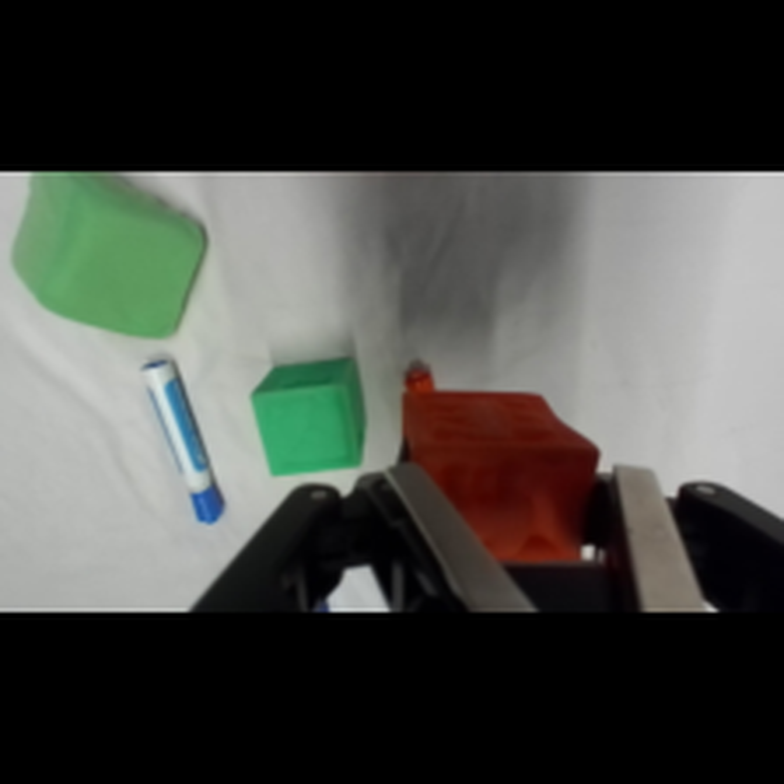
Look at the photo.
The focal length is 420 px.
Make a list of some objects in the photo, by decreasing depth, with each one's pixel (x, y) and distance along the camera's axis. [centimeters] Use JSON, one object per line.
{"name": "blue and white marker", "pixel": [173, 411], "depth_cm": 27.7}
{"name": "small orange object", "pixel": [418, 379], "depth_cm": 27.5}
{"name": "green cube", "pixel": [309, 418], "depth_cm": 24.0}
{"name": "green cube", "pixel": [96, 250], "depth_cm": 21.7}
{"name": "small orange object", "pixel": [523, 481], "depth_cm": 11.9}

